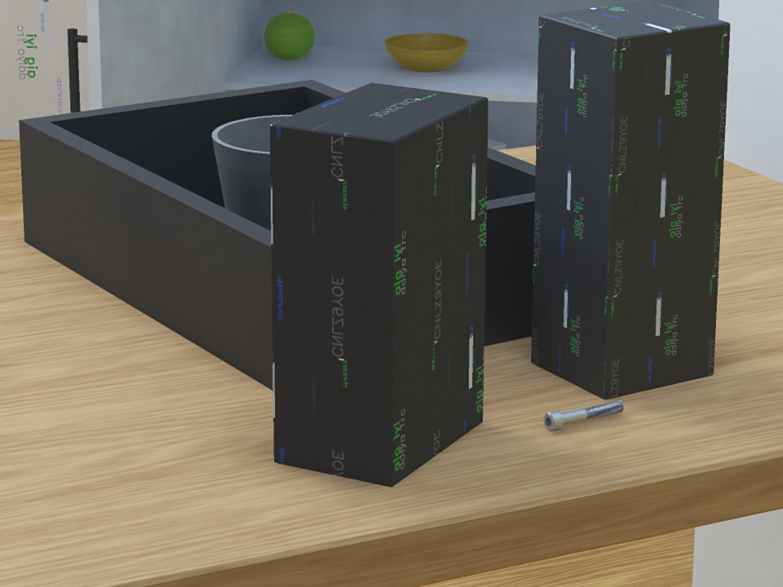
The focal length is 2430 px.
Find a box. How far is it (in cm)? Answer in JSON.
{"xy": [628, 196], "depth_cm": 117.2}
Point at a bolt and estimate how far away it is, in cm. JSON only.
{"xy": [581, 414], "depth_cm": 116.4}
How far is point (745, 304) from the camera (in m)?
1.343
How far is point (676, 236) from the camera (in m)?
1.195
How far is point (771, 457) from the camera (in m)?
1.133
